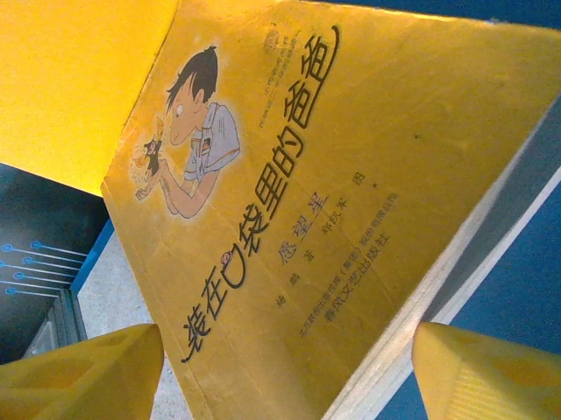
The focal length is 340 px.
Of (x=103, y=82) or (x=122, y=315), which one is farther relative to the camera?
(x=122, y=315)

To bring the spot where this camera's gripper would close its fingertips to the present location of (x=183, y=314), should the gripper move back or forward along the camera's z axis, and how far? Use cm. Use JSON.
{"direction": "forward", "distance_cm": 4.2}

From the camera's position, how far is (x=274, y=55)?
13.4cm

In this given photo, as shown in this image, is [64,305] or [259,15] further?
[64,305]

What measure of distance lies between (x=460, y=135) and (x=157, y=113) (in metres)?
0.171

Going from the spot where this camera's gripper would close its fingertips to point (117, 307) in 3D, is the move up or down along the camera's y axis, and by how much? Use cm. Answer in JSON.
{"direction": "down", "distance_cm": 11.7}

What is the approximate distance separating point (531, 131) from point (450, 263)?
3.3 cm

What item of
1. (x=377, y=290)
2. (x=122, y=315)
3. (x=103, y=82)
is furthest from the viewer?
(x=122, y=315)

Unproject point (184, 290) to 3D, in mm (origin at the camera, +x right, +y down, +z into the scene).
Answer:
(-39, 31, 139)

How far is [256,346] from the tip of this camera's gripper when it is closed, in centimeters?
1.7

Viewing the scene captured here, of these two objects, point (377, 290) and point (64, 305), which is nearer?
point (377, 290)

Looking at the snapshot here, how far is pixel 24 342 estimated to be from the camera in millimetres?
732

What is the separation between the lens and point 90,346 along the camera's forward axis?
0.250 ft

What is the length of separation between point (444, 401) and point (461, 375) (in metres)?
0.011

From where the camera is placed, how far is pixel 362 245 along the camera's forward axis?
0.293 ft

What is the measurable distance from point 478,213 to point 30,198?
72.4 cm

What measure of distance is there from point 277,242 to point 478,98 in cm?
6.7

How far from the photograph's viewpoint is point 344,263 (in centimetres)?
9.1

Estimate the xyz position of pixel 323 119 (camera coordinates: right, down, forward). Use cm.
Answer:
(1.3, -3.0, 10.9)

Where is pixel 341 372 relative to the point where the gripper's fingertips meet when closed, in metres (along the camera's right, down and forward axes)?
(0.013, 0.005, -0.009)

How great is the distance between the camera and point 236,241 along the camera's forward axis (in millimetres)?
125

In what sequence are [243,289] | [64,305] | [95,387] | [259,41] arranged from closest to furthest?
[95,387]
[243,289]
[259,41]
[64,305]

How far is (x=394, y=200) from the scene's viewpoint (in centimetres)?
8.6

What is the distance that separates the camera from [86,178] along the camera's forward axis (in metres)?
0.223

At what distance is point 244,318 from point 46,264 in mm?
731

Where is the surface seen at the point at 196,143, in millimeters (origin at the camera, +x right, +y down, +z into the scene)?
(-40, -33, 161)

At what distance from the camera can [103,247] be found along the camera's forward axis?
0.682 m
